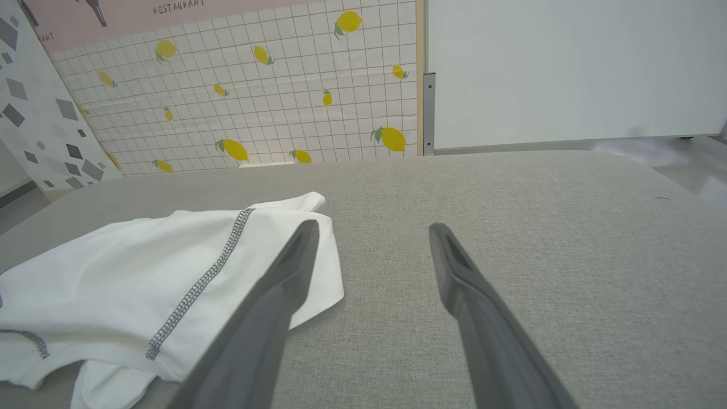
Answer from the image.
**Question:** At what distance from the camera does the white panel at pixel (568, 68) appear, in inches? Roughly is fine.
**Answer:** Looks like 36 inches.

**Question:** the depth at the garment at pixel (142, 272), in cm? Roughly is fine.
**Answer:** Looks like 21 centimeters.

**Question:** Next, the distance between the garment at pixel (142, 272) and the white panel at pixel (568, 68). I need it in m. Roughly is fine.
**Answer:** Just about 1.23 meters.

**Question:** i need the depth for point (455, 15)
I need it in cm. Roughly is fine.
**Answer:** Roughly 86 centimeters.

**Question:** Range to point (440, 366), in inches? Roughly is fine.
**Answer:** That's 7 inches.

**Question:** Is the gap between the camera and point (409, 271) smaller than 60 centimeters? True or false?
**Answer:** True.

